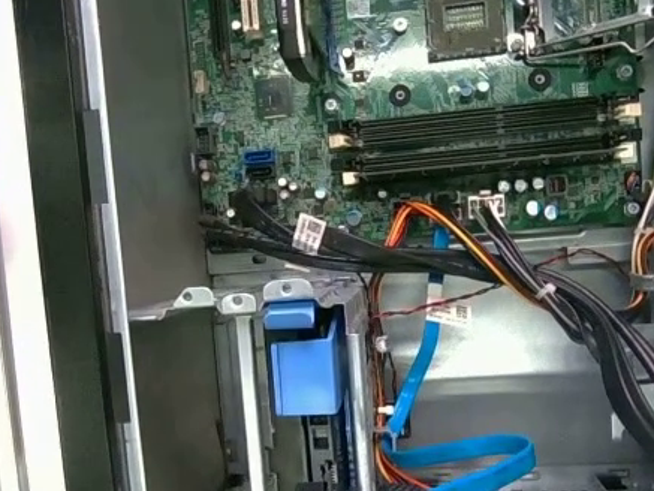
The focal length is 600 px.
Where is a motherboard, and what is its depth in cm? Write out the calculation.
Position in the image: (373, 69)
Opposite edges: (192, 77), (639, 77)
Span in pixels = 639 - 192 = 447 px
Real span: about 24.7 cm
Depth = focal length * real span / span in pixels = 600 * 24.7 / 447 = 33.2 cm
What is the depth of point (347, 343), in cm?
21.8
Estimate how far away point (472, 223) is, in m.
0.319
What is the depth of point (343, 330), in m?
0.220
